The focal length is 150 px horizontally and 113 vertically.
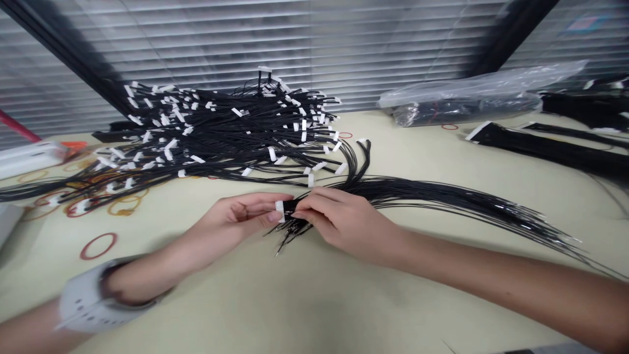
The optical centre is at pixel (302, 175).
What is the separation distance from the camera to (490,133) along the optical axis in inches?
12.16

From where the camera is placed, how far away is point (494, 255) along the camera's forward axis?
0.140 metres

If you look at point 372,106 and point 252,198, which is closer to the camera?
point 252,198

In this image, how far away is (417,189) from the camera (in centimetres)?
22.6

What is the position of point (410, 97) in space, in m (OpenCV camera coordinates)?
(0.260, -0.249, 0.372)

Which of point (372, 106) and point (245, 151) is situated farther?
point (372, 106)

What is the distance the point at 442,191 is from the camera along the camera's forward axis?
22.0 centimetres

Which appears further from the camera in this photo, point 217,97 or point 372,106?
point 372,106

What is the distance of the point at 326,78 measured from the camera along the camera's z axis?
1.637 feet

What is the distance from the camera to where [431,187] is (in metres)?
0.227

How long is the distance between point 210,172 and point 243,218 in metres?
0.161

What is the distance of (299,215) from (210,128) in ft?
1.071

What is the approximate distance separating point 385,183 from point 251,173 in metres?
0.223

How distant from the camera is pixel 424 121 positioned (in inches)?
14.56

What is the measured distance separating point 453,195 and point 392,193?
80 mm

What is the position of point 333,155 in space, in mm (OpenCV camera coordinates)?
(62, -53, 312)

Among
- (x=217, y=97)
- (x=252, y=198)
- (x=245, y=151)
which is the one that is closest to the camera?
(x=252, y=198)

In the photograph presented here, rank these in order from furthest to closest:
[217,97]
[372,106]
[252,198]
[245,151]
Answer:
[372,106], [217,97], [245,151], [252,198]

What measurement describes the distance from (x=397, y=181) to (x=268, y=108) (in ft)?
1.092

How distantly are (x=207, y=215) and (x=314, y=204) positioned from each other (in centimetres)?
10.4

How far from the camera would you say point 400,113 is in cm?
41.7

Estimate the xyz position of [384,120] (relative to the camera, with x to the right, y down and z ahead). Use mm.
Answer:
(230, -204, 432)

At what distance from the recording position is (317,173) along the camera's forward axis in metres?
0.275
